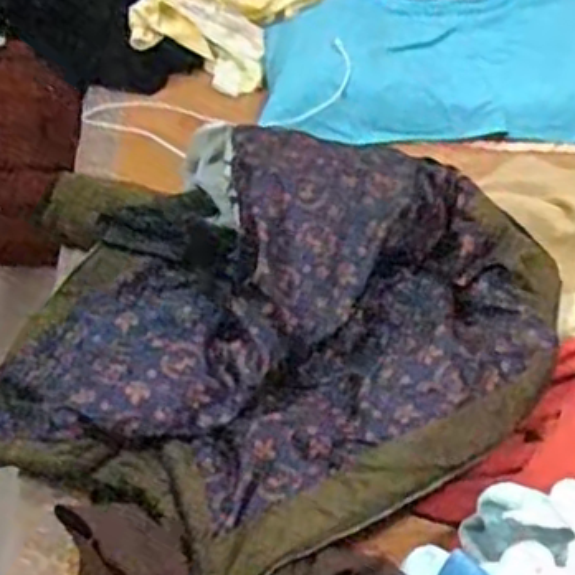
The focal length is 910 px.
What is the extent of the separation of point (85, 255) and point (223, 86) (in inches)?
21.79

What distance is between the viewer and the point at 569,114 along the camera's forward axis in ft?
4.88

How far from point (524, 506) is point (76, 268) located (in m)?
0.59

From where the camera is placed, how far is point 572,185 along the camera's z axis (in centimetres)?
122.7

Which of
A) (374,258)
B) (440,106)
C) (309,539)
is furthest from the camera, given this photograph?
(440,106)

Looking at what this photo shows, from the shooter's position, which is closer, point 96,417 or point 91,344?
point 96,417

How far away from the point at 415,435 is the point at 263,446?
0.14m

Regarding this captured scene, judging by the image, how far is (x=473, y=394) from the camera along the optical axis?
845 millimetres

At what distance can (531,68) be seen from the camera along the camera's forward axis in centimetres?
153.0

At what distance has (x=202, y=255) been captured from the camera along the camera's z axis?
106.2 cm

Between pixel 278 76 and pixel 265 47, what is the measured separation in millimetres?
140

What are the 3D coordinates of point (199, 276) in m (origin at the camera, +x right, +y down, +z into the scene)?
(-0.102, -0.012, 1.062)

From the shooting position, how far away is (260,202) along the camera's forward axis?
91.1 cm

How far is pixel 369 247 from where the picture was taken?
927 mm

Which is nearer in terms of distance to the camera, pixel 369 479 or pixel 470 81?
pixel 369 479

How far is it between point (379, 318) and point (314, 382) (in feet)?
0.34

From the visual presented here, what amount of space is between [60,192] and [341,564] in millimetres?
639

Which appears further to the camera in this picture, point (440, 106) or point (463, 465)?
point (440, 106)

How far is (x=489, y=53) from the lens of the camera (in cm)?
153.9

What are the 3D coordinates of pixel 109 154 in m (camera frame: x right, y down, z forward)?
(-0.266, -0.200, 1.399)

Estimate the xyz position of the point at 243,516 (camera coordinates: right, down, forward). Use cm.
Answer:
(-3.8, 20.1, 80.1)

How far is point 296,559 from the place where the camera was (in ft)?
2.53

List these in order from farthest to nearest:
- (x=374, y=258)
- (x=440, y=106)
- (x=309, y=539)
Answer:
1. (x=440, y=106)
2. (x=374, y=258)
3. (x=309, y=539)
